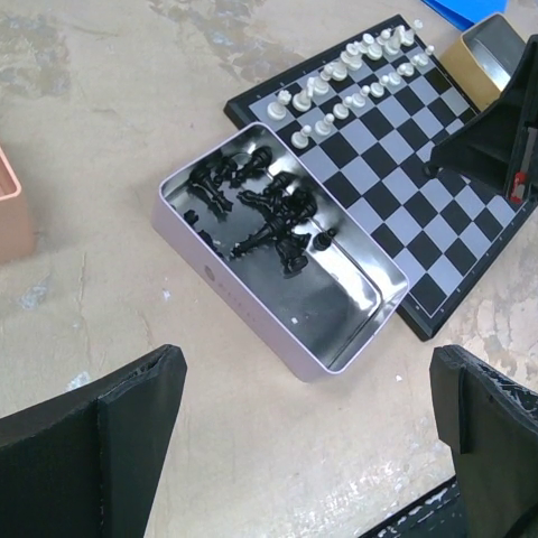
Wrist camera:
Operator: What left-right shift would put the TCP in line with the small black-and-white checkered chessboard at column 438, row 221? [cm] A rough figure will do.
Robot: right: 11
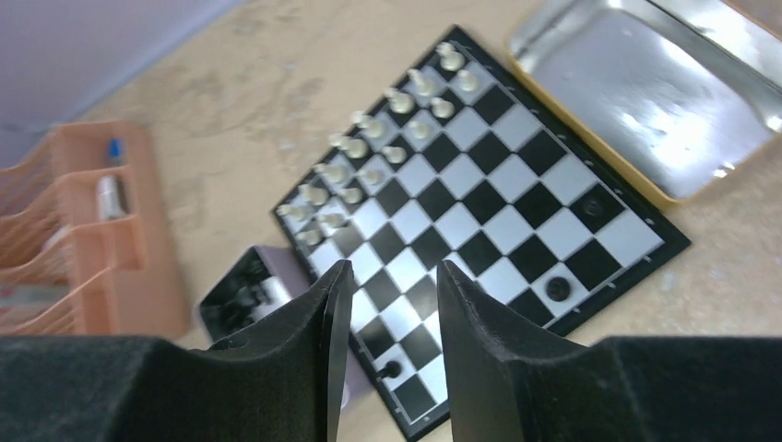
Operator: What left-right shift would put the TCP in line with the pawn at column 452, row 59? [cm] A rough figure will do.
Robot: right: 5
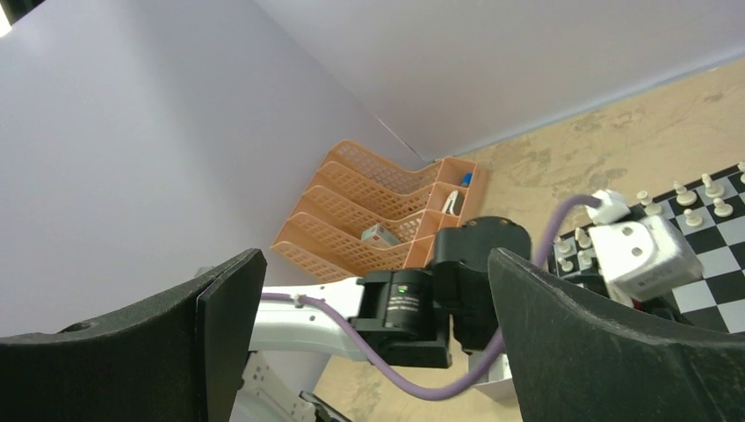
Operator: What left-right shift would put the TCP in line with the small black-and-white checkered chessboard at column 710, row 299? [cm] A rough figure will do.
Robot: right: 34
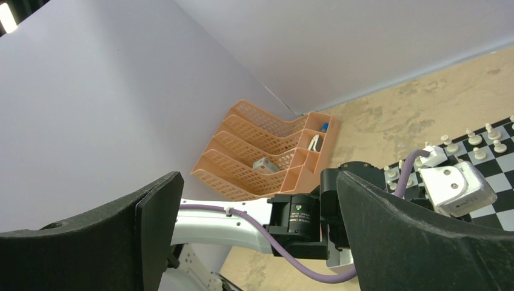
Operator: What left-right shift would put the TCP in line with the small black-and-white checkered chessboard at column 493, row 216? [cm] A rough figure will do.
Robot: right: 35
